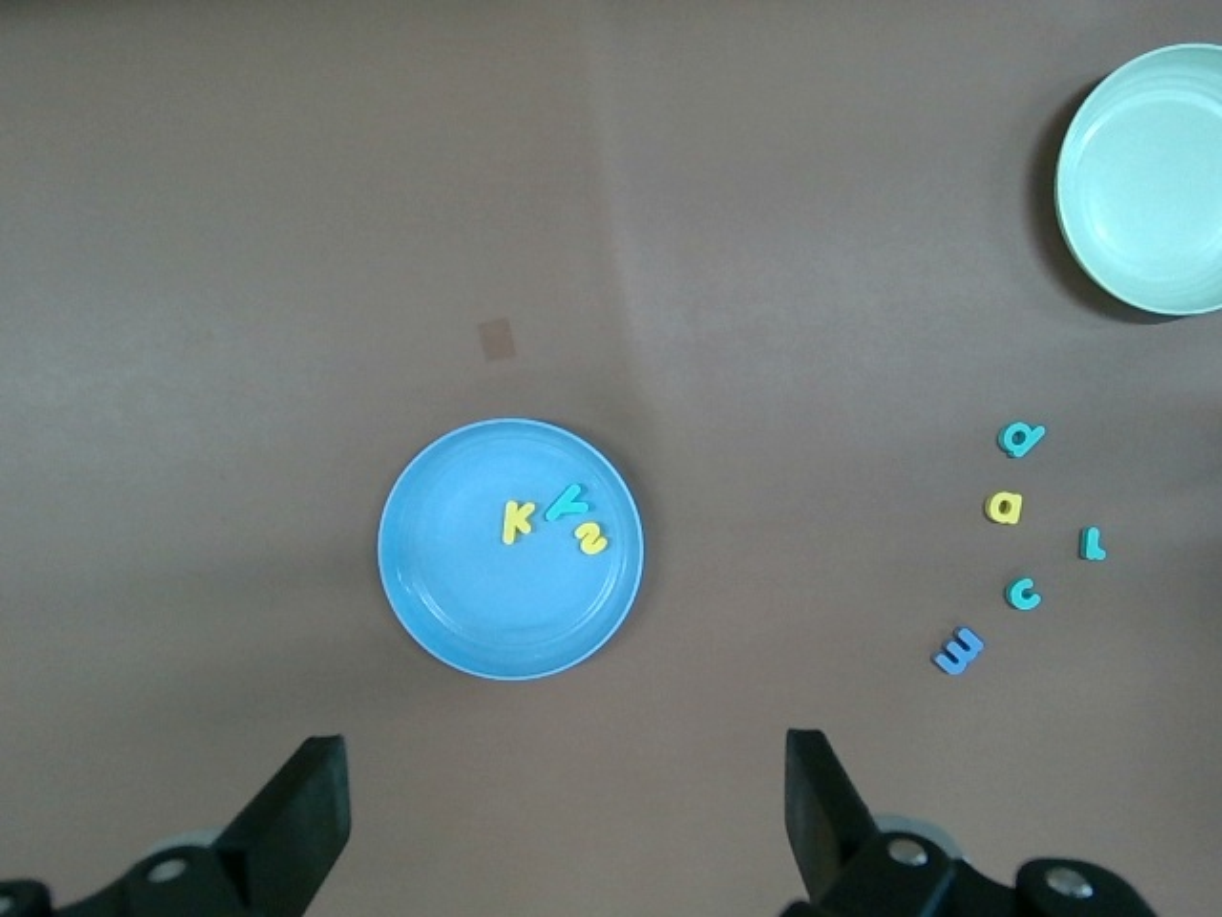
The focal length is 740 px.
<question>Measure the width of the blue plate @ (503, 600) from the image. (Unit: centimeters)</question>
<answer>19.7cm</answer>
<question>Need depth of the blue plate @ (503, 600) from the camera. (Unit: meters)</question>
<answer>0.573m</answer>
